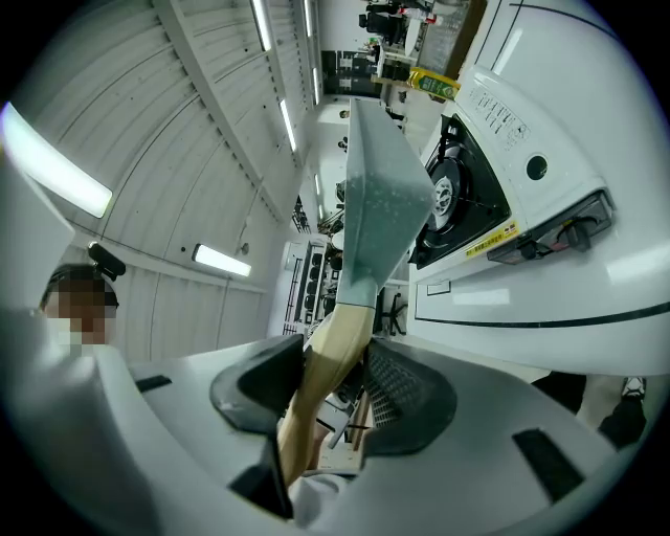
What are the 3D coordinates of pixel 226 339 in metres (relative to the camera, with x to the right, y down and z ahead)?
(-2.033, 1.438, 2.459)

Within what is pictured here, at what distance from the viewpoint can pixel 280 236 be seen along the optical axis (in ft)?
13.591

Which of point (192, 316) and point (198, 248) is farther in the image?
point (192, 316)

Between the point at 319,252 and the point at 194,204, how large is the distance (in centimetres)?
269.1

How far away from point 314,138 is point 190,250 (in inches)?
179.02

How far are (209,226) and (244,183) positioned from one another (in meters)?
1.084

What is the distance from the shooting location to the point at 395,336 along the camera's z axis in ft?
7.504

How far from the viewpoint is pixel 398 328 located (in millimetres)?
2109

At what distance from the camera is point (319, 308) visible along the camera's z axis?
11.057 ft

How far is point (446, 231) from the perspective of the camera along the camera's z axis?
223 millimetres

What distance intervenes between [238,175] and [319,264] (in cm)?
243.1

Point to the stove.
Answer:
[493,179]

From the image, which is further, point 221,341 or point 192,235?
point 221,341

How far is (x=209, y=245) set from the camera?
1.960m

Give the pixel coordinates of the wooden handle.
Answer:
[324,365]

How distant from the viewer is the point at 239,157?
6.757 ft

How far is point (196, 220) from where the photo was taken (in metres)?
1.642

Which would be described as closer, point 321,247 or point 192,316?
point 192,316

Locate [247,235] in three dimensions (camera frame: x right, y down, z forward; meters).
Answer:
(-1.744, -0.563, 2.898)
